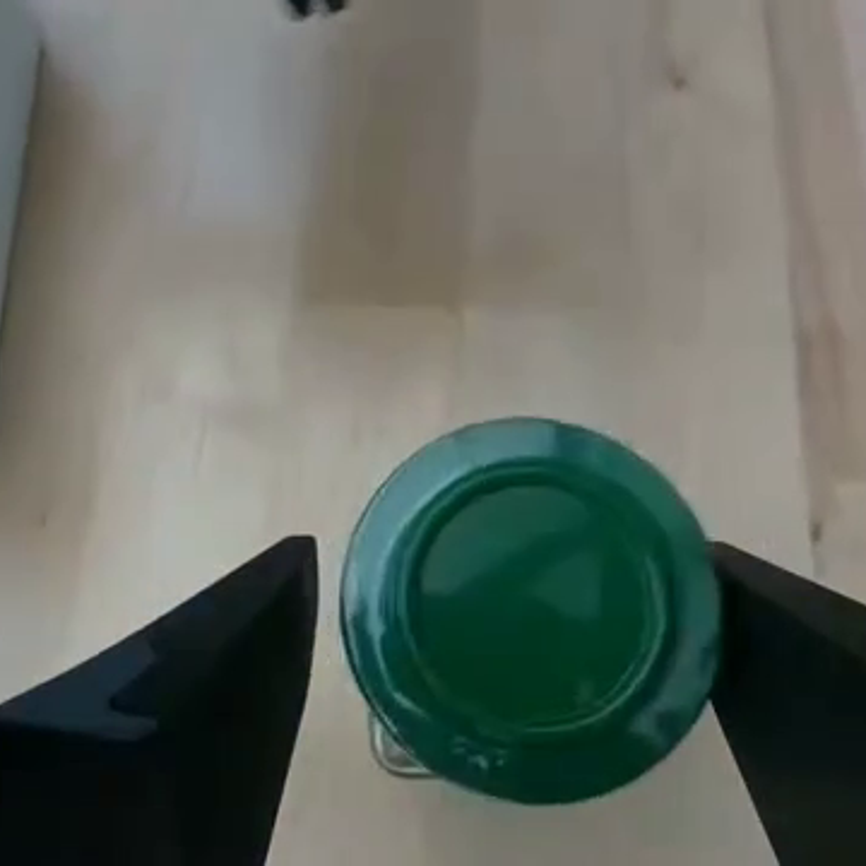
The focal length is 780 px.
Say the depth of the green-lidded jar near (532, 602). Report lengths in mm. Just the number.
84
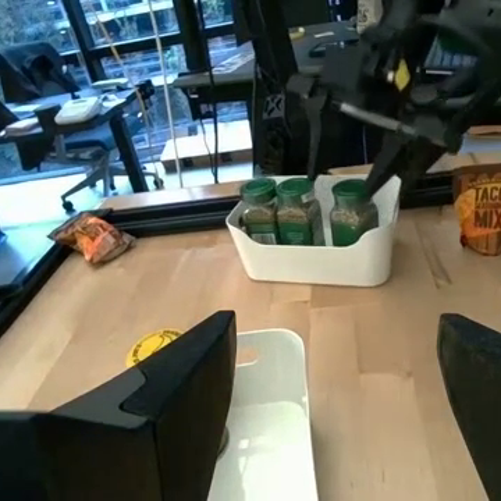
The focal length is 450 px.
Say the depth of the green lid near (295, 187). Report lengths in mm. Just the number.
516
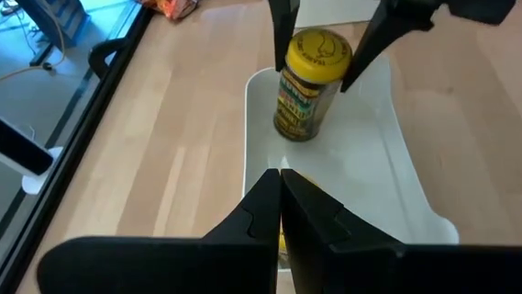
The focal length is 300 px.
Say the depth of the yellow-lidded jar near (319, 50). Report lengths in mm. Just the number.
222
